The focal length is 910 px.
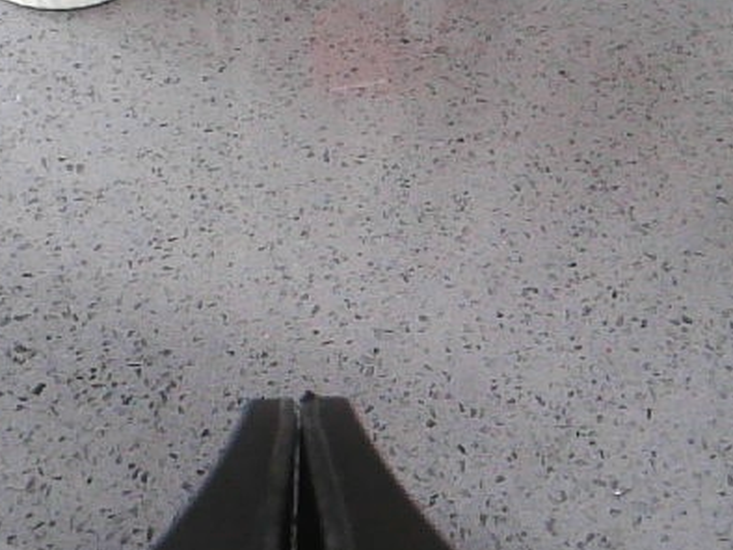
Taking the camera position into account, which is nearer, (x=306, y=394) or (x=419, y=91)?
(x=306, y=394)

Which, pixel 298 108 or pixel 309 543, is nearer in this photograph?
pixel 309 543

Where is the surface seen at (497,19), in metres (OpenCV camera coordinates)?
(0.051, -0.100, 0.361)

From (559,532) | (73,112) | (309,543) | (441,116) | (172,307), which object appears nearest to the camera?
(309,543)

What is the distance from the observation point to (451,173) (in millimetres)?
311

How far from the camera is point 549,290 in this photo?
0.29 meters

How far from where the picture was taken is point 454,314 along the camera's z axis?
278 mm

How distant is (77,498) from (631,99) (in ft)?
0.78

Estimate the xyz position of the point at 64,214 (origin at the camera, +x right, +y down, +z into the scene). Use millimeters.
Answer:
(-95, -19, 282)

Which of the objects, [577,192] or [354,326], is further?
[577,192]

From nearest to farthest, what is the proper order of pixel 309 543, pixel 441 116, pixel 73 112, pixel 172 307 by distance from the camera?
pixel 309 543 → pixel 172 307 → pixel 73 112 → pixel 441 116

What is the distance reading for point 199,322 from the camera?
10.46 inches

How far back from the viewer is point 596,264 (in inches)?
11.62

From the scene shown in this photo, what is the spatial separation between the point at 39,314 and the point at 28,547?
0.07 metres

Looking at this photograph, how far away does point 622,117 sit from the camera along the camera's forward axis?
0.34 m

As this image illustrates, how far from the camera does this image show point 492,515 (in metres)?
0.24

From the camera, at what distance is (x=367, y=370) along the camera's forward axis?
0.26m

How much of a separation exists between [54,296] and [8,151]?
61 mm

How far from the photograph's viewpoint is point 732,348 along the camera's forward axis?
283 millimetres

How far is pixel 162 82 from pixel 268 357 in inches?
4.64

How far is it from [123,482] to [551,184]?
0.17 metres

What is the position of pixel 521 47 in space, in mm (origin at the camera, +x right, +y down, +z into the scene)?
(59, -86, 351)

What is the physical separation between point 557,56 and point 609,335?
123mm
